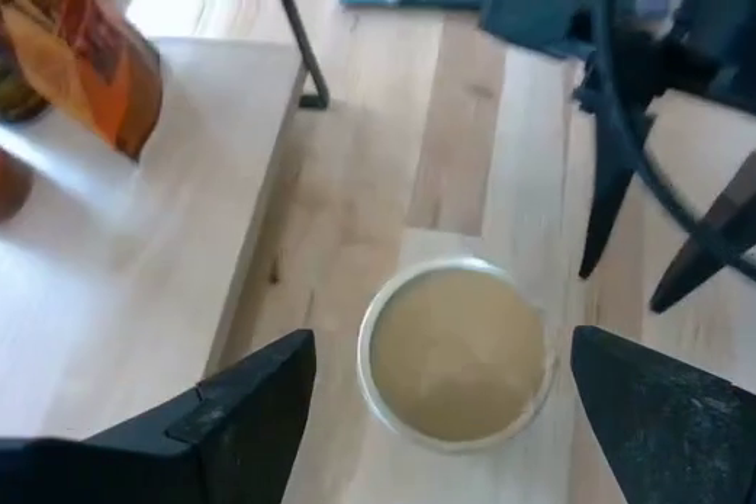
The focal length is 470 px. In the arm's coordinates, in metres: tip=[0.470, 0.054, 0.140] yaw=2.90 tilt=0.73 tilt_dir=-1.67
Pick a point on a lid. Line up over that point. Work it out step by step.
Lid: at (457, 365)
Going straight down, the gripper lands at: (444, 371)
Error right in the picture: about 0.004 m
Error up in the picture: about 0.002 m
Picture right, in the arm's axes = (cos(yaw), sin(yaw)) = (cos(2.90), sin(2.90)) = (-0.971, 0.239)
Picture up, in the arm's axes = (-sin(yaw), cos(yaw)) = (-0.239, -0.971)
Move = error right * picture right + error up * picture up = 0.004 * (-0.971, 0.239) + 0.002 * (-0.239, -0.971) = (-0.004, -0.001) m
Goal = tip + move = (0.470, 0.054) + (-0.004, -0.001) = (0.466, 0.053) m
Distance to move = sqrt((-0.004)^2 + (-0.001)^2) = 0.004 m
Lined up already (within 0.02 m)? 0.004 < 0.02, so yes
